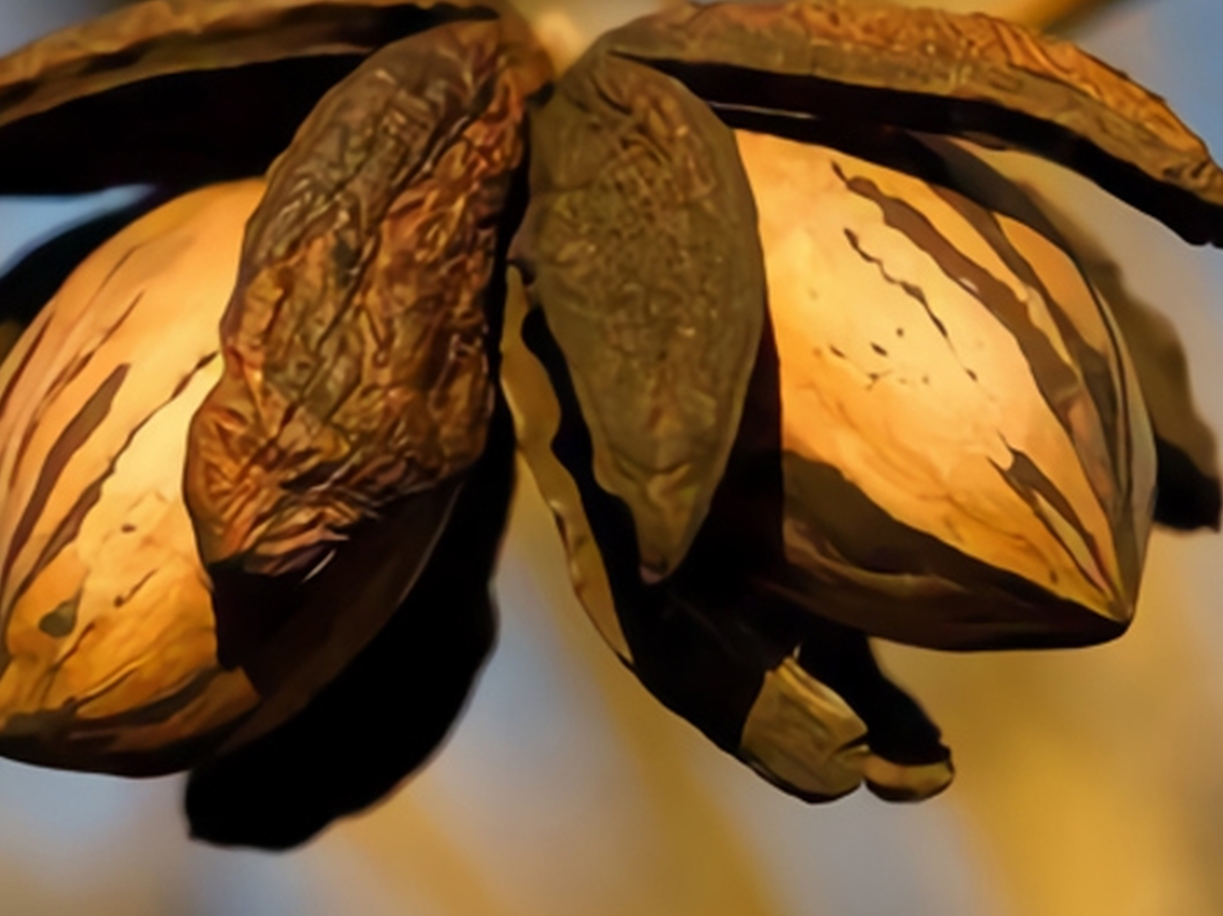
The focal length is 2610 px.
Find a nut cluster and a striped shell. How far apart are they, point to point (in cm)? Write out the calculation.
Nut cluster: at (571, 328), depth ≈ 13.9 cm
Striped shell: at (95, 513), depth ≈ 14.3 cm
Difference across the image ≈ 2.8 cm
Depth difference = 14.3 − 13.9 = 0.4 cm
Total distance = √(difference across the image² + depth difference²) = √(2.8² + 0.4²) = 2.8 cm
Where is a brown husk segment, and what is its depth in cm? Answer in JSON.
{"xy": [148, 95], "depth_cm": 15.1}
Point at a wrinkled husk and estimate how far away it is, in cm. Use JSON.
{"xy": [358, 349], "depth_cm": 13.9}
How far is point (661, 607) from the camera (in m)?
0.144
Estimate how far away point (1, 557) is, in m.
0.144
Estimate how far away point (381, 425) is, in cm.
13.8
